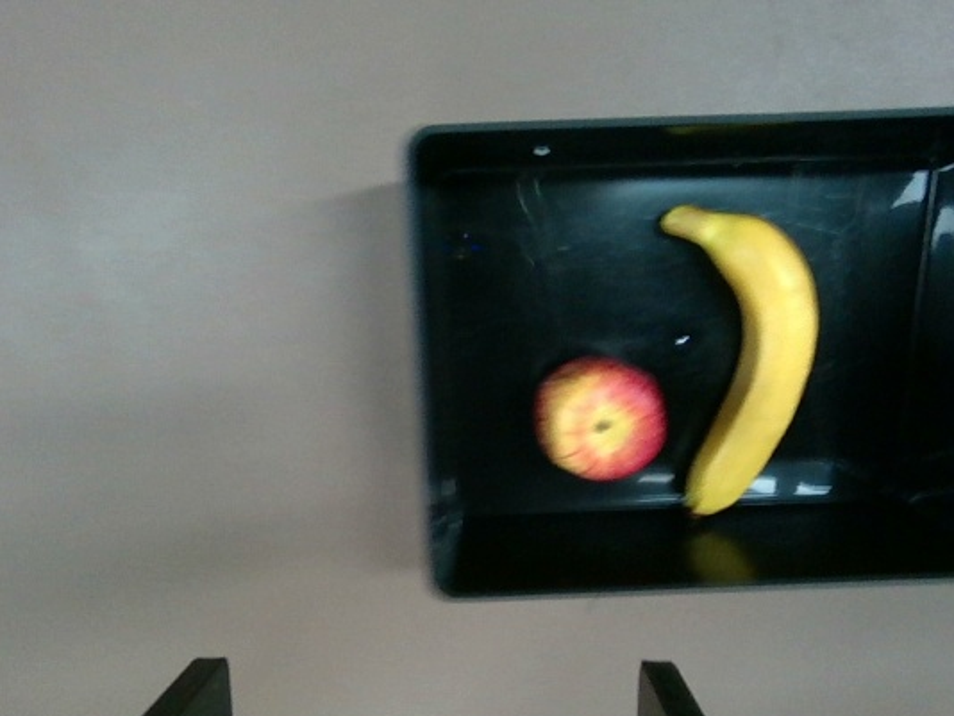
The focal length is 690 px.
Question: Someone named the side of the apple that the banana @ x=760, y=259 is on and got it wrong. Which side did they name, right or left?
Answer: left

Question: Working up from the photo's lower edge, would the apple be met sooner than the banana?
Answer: yes

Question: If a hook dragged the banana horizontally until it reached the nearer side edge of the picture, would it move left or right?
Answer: right

